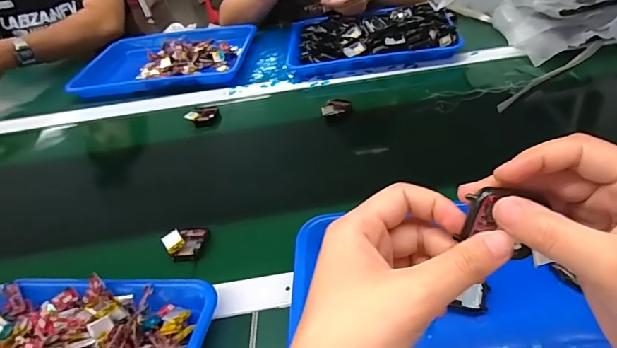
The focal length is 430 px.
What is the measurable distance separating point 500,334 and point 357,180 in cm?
77.9

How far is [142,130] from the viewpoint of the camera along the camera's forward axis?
1555 mm

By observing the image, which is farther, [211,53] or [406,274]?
[211,53]

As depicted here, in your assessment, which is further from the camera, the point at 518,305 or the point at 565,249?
the point at 518,305

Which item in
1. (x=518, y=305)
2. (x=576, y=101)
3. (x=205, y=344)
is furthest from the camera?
(x=576, y=101)

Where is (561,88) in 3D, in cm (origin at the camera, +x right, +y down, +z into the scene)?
(44.9, -15.1, 69.3)

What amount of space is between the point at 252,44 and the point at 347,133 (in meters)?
0.327

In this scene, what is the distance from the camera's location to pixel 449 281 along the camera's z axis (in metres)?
0.177

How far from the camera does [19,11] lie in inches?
49.20

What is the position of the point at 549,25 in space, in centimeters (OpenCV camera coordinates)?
(40.3, -24.7, 65.4)

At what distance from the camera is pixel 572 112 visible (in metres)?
1.545

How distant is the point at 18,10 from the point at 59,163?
42.3cm

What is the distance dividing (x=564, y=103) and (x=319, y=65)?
1.267 m

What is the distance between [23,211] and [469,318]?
4.831 feet

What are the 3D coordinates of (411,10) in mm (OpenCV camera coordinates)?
(212, -332, 838)

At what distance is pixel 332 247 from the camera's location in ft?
0.659

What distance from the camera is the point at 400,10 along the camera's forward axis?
84.6 centimetres

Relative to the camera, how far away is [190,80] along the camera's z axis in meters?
0.834

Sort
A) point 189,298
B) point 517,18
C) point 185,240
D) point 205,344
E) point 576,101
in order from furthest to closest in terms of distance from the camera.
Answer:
point 576,101 > point 517,18 > point 185,240 > point 189,298 > point 205,344

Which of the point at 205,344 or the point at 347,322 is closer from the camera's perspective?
the point at 347,322

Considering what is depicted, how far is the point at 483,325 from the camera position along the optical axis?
13.90 inches

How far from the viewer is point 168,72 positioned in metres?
0.847
